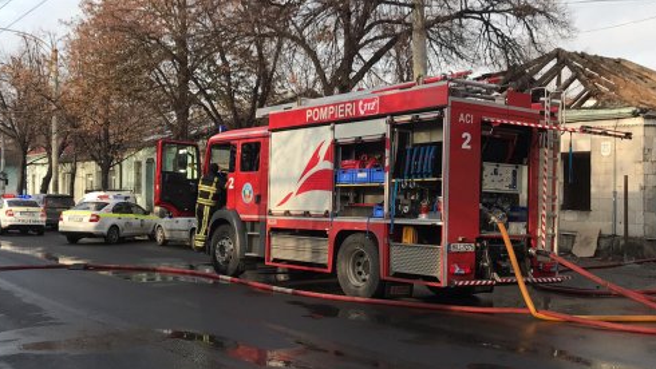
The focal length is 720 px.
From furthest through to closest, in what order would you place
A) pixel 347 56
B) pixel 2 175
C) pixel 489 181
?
pixel 2 175 → pixel 347 56 → pixel 489 181

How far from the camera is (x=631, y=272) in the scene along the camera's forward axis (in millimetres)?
15180

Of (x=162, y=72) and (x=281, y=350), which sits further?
(x=162, y=72)

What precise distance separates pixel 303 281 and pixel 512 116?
17.6 feet

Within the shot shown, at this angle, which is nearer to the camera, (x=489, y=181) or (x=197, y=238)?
(x=489, y=181)

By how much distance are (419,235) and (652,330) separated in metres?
3.35

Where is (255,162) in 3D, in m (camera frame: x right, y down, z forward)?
(-1.40, -0.42, 13.80)

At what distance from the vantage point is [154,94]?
81.3 feet

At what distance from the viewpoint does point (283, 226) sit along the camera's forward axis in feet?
41.8

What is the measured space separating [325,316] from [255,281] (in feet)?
13.3

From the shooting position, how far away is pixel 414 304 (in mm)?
10683

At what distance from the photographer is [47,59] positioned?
3834 centimetres

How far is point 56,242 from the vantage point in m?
24.1

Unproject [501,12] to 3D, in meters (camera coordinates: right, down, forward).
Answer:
(4.55, -4.51, 19.17)

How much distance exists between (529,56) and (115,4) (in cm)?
1458

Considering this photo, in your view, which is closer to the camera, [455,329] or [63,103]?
[455,329]

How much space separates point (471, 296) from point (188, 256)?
9.65 metres

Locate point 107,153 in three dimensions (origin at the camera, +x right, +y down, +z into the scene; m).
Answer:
(-10.37, -1.48, 33.77)

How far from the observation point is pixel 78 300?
35.7 ft

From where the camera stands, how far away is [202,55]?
22.6 metres

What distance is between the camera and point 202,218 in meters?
15.1

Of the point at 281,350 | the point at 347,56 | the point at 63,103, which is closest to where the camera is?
the point at 281,350

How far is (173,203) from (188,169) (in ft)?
2.92
